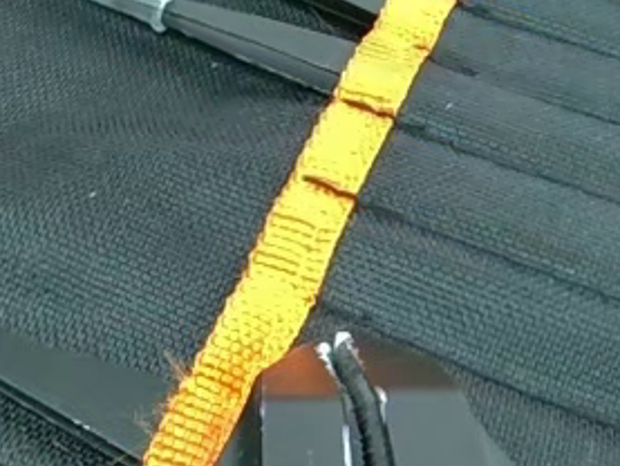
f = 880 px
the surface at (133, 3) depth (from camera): 0.148 meters
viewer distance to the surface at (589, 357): 0.117 meters
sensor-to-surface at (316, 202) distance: 0.127 meters
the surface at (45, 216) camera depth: 0.121 meters
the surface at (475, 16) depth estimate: 0.152 meters
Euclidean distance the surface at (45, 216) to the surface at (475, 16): 0.080 meters
